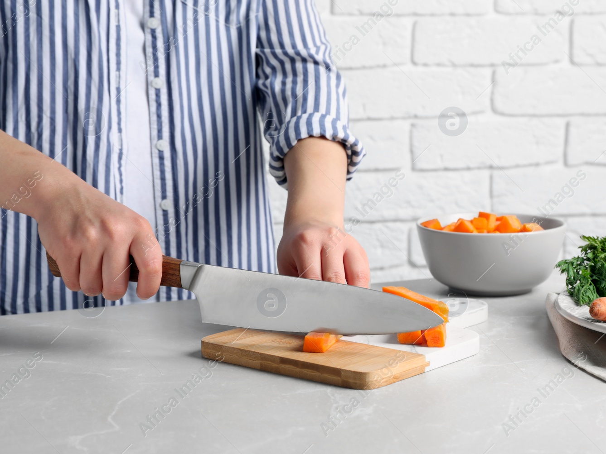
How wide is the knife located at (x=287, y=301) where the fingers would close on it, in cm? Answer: 4.4
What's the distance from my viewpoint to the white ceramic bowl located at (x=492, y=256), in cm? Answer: 92.0
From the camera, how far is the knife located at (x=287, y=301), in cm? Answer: 78.4
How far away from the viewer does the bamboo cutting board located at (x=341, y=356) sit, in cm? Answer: 74.9
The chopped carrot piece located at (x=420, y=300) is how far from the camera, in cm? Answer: 81.1
